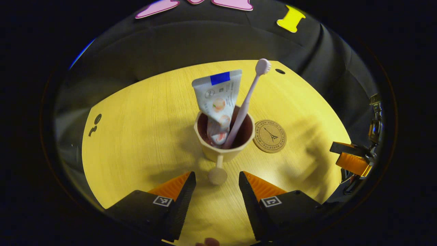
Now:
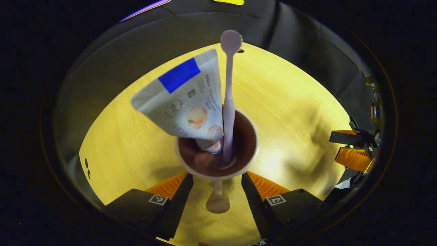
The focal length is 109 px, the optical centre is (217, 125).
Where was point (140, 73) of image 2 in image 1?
[202, 60]
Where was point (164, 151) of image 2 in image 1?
hidden
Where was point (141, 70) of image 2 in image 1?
[205, 58]
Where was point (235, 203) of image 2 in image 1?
hidden
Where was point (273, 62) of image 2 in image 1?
[305, 88]
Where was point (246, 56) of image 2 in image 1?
[287, 78]
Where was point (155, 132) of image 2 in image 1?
hidden
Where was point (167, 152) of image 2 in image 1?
hidden
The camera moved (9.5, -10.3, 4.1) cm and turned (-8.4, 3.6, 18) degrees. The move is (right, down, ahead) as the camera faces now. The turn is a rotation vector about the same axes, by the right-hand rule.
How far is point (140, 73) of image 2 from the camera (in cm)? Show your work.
Same point in image 1: (202, 60)
Lens distortion: too large to triangulate
Depth ~ 27.3 cm
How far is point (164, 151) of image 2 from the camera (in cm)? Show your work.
Same point in image 1: hidden, so can't triangulate
Depth ~ 21.1 cm
